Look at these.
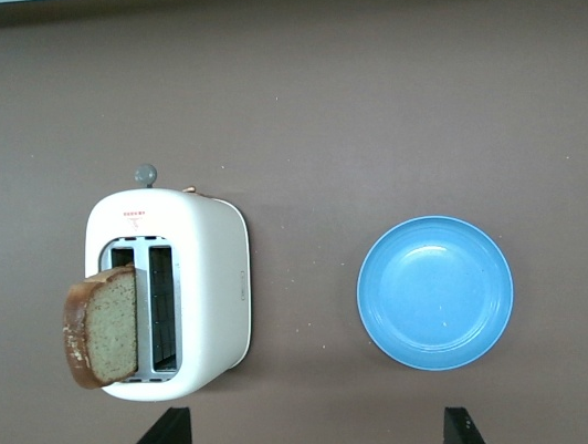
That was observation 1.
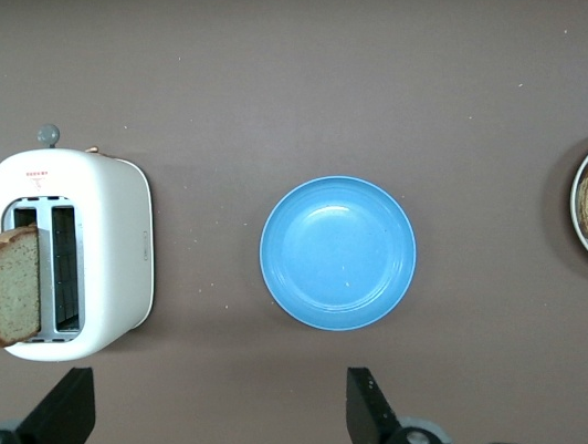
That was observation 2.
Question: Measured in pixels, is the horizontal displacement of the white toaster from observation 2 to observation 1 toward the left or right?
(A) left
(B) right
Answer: (B)

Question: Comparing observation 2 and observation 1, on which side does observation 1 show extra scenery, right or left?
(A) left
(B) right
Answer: (A)

